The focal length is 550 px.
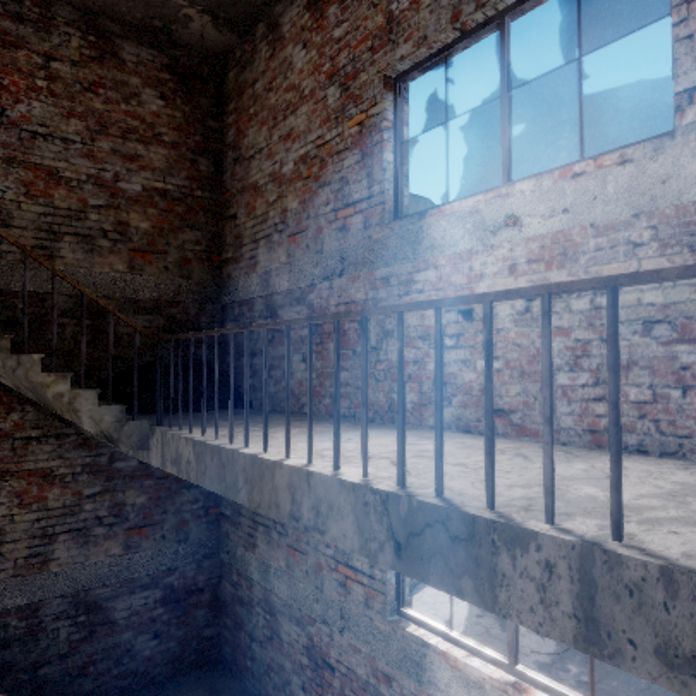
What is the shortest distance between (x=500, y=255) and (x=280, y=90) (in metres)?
4.15

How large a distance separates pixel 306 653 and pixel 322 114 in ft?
18.8

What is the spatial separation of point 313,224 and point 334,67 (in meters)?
1.60

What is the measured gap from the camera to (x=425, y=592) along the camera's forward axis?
16939mm

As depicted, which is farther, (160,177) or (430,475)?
(160,177)

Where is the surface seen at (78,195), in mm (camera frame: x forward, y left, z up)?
(7076, 3180, 1846)

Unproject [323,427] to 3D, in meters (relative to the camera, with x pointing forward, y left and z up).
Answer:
(4.81, 0.18, -0.68)

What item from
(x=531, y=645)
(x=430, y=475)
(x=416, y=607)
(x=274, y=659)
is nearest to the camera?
(x=430, y=475)

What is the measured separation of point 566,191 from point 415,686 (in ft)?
13.3

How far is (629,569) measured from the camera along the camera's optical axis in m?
1.43

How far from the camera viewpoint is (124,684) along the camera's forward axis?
23.7ft

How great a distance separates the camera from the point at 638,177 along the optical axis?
118 inches

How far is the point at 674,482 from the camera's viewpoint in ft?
7.51

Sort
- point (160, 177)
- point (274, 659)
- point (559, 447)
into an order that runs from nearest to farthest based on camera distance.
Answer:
point (559, 447)
point (274, 659)
point (160, 177)

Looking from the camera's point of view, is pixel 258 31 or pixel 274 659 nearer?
pixel 274 659

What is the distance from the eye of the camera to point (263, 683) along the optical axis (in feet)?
22.2

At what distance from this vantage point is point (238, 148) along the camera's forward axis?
765cm

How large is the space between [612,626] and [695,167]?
2.43 metres

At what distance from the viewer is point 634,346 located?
2.99 meters

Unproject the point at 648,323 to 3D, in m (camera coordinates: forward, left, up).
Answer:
(2.93, -1.72, 0.14)

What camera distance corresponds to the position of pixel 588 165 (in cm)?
326

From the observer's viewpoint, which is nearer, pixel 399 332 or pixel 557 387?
pixel 399 332

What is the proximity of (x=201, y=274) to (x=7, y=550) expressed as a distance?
12.8 feet
